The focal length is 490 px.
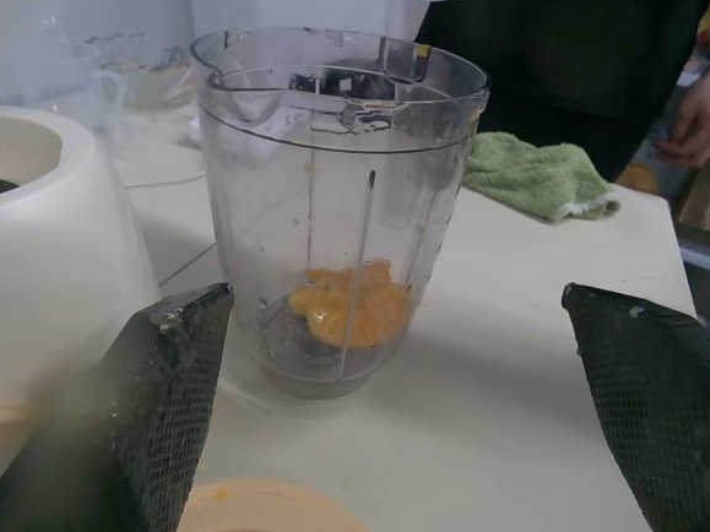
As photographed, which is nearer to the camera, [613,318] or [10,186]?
[613,318]

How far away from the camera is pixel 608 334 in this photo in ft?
0.275

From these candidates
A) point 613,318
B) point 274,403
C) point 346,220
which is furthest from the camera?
point 274,403

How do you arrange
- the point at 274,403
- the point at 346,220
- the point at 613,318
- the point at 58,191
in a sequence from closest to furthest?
the point at 613,318
the point at 58,191
the point at 346,220
the point at 274,403

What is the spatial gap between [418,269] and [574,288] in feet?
0.484

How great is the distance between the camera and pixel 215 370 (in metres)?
0.087

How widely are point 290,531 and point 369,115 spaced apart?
161 mm

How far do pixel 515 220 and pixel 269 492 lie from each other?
38.3 cm

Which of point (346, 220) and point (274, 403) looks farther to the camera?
point (274, 403)

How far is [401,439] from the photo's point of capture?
0.260 meters

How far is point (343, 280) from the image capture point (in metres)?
0.220

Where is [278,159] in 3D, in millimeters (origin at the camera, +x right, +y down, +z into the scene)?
(-28, -39, 178)

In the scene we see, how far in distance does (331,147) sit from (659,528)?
142 mm

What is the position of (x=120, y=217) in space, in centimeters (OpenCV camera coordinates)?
(-9.0, -1.9, 18.4)

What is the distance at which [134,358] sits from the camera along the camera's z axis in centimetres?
6.3

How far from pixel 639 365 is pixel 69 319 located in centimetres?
16.6

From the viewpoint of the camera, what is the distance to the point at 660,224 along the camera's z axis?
1.750 feet

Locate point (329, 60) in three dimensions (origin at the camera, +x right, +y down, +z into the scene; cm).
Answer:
(-1.4, -11.3, 26.2)

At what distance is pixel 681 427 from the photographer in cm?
6.5

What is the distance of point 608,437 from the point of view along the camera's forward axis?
0.274ft

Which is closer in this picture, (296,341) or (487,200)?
(296,341)

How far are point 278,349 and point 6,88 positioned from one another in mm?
439

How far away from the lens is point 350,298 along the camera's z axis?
229 millimetres
